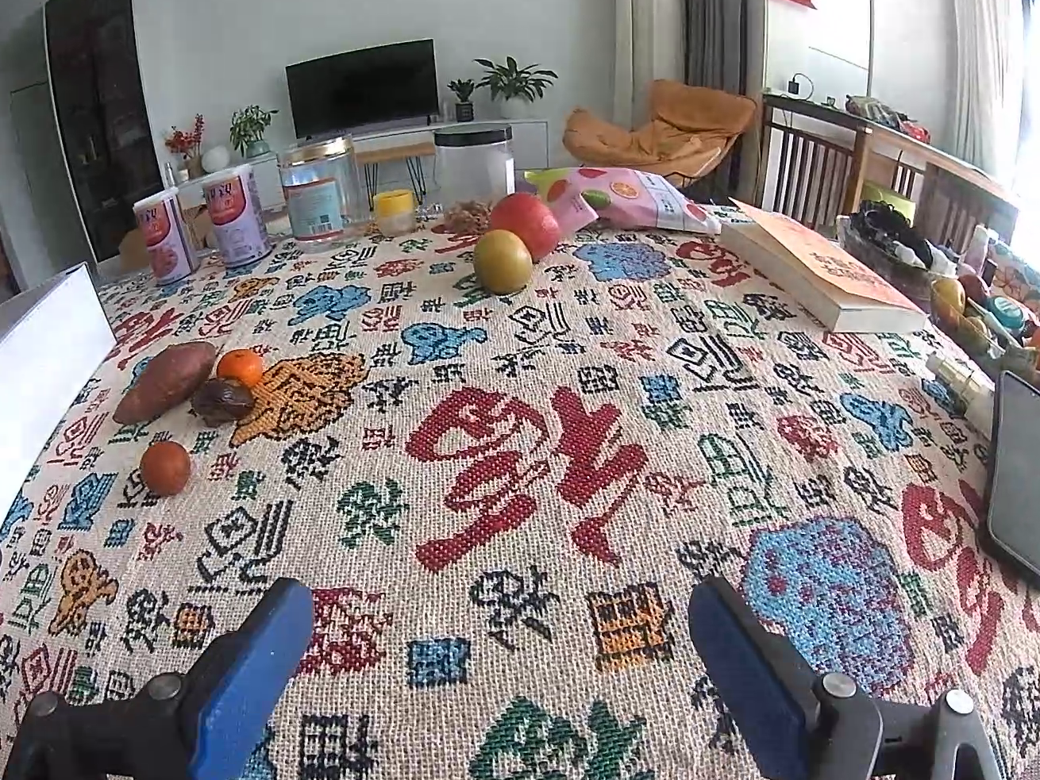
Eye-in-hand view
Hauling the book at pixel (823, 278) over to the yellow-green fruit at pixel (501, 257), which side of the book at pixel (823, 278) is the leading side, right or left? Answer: Left
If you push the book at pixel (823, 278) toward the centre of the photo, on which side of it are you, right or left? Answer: Right
